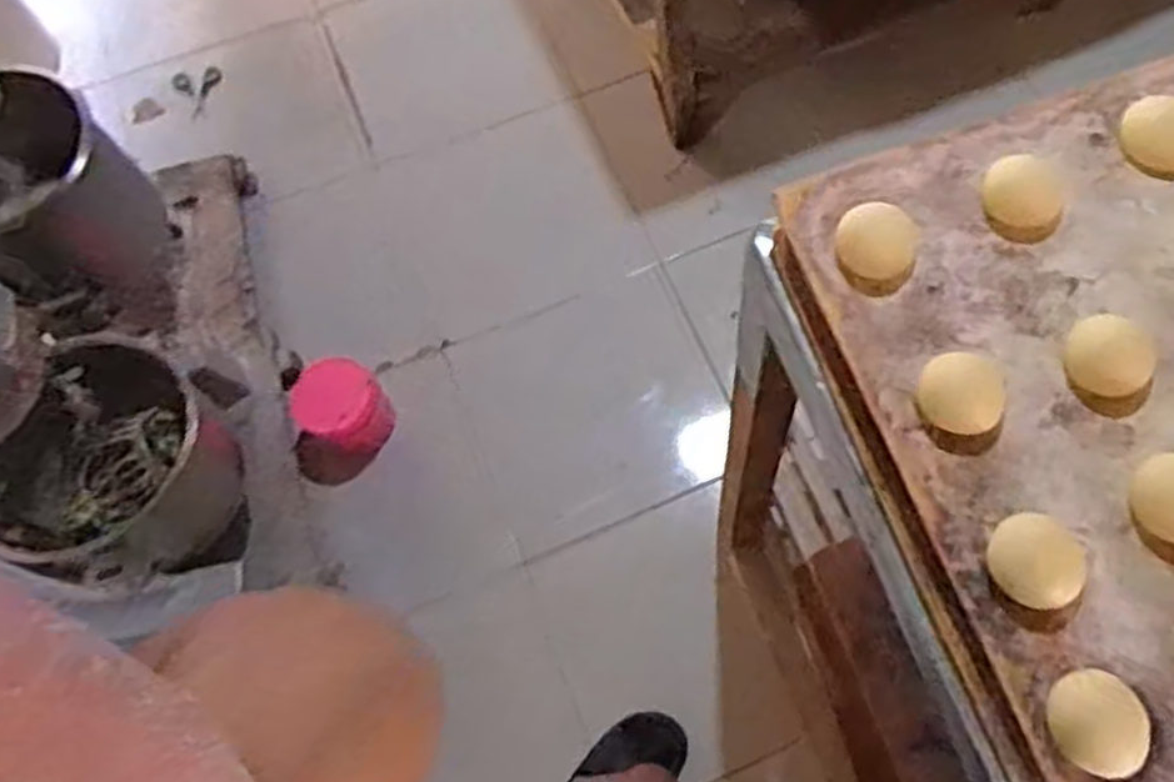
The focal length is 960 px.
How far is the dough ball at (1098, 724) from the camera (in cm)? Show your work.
Edges: (1098, 668), (1098, 778)
Physical size: about 5.8 cm
Size in pixels = 778 - 668 = 110 px
Distance = focal length * physical size / size in pixels = 960 * 5.8 / 110 = 50.6 cm
